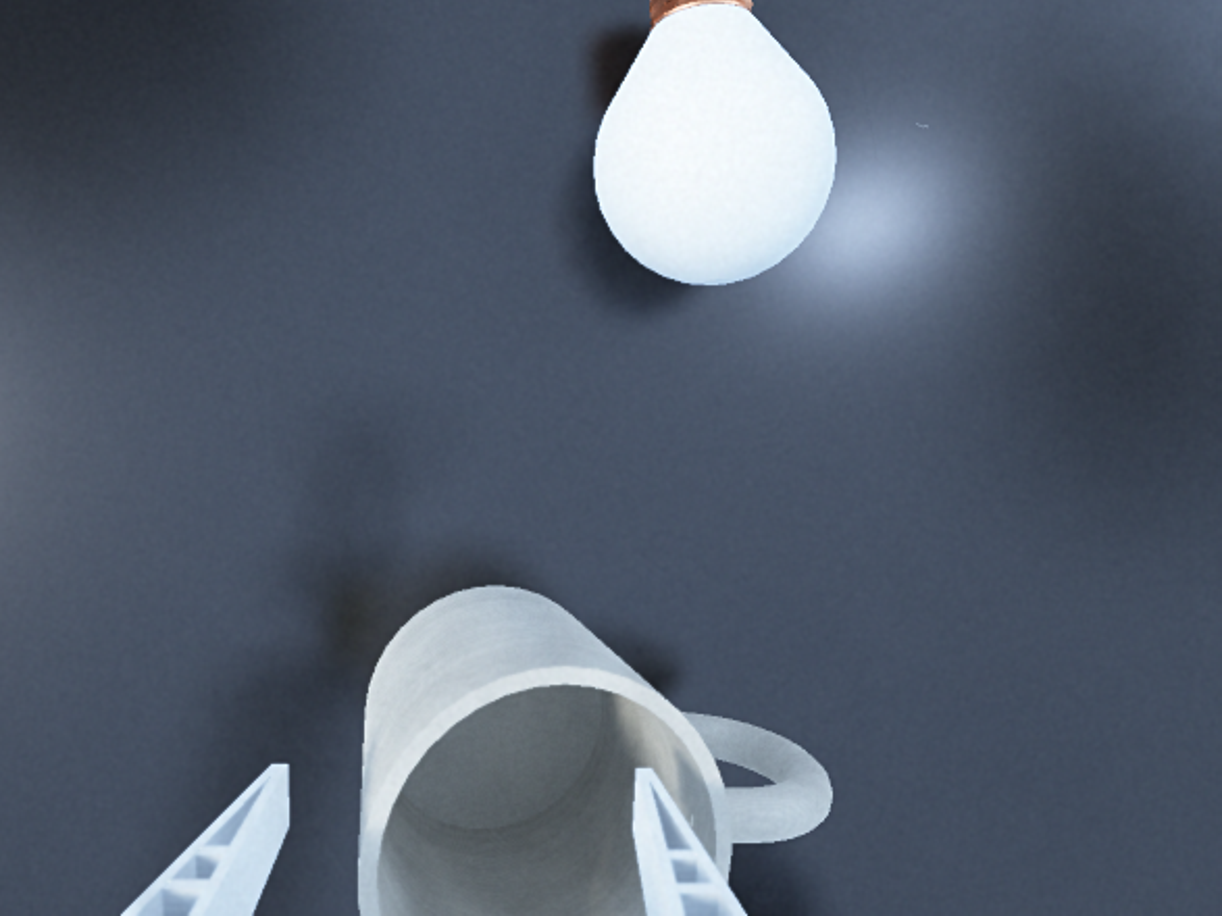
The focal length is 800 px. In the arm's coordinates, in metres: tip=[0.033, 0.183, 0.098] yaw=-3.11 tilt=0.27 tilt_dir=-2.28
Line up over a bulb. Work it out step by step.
Bulb: pixel (710, 121)
Spot straight below the gripper: (436, 686)
Offset right in the picture ≈ 0.050 m
Offset up in the picture ≈ 0.133 m
Picture right, in the arm's axes = (cos(yaw), sin(yaw)) = (cos(-3.11), sin(-3.11)) = (-1.000, -0.032)
Picture up, in the arm's axes = (-sin(yaw), cos(yaw)) = (0.032, -1.000)
Move = offset right · picture right + offset up · picture up = 0.050 · (-1.000, -0.032) + 0.133 · (0.032, -1.000) = (-0.046, -0.135) m
New position = tip + move = (0.033, 0.183) + (-0.046, -0.135) = (-0.013, 0.048) m
Distance to move = √((-0.046)² + (-0.135)²) = 0.143 m
Lined up already (within 0.02 m)? 0.143 ≥ 0.02, so no
